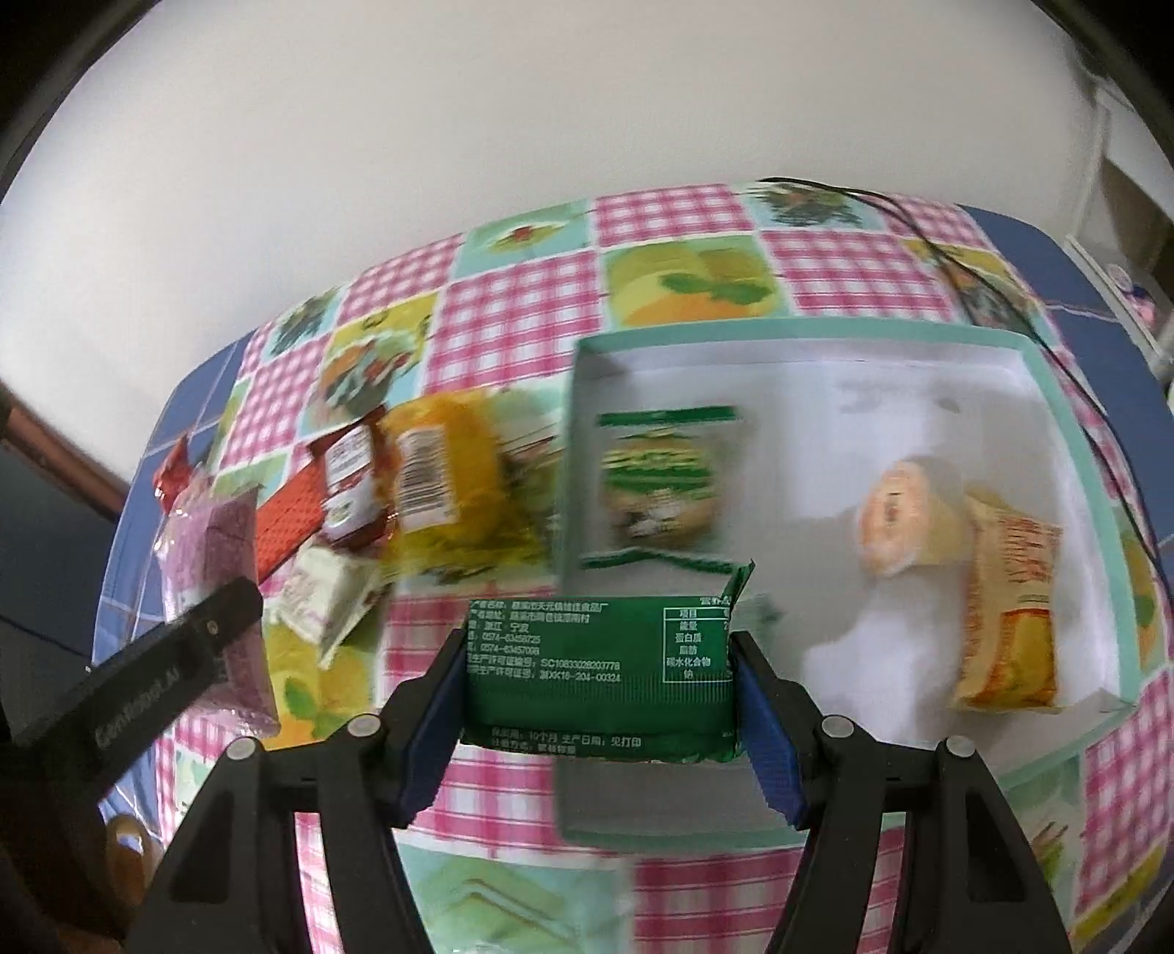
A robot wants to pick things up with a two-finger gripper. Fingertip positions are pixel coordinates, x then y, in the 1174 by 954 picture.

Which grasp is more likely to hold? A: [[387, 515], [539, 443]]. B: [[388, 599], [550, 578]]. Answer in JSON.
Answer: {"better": "A", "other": "misses"}

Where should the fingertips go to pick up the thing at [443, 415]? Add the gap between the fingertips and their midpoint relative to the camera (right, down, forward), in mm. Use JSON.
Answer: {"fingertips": [[389, 489], [531, 443]], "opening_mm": 82, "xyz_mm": [-70, -25, 218]}

